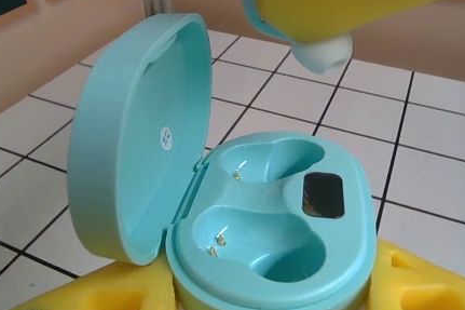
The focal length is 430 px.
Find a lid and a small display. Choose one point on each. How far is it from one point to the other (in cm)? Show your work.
Lid: at (139, 126), depth ≈ 8.8 cm
Small display: at (322, 197), depth ≈ 8.7 cm
Difference across the image ≈ 4.0 cm
Depth difference = 8.8 - 8.7 = 0.1 cm
Total distance = √(difference across the image² + depth difference²) = √(4.0² + 0.1²) = 4.0 cm
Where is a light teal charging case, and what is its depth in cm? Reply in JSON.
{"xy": [262, 223], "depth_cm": 8.4}
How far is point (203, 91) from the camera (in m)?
0.111
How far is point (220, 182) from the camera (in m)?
0.093
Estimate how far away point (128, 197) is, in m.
0.080
